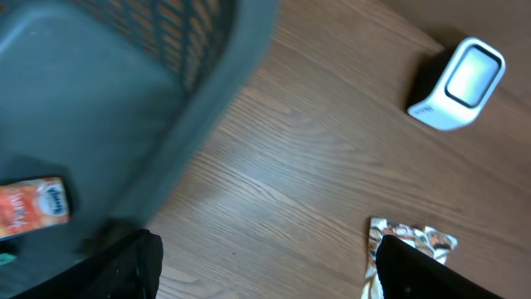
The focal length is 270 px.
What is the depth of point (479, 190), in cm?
50.2
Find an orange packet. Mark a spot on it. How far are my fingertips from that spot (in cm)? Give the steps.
Where the fingertips would meet: pixel (263, 245), depth ≈ 9.5 cm
Orange packet: pixel (34, 204), depth ≈ 28.1 cm
Forward = object depth − fingertip depth = 28.1 − 9.5 = 18.6 cm
Right of the fingertips ≈ -24.3 cm
Down from the fingertips ≈ 2.4 cm
Straight-line distance = √(forward² + right² + down²) = √(18.6² + (-24.3)² + 2.4²) = 30.7 cm
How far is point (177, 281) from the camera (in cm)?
37.5
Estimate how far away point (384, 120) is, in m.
0.461
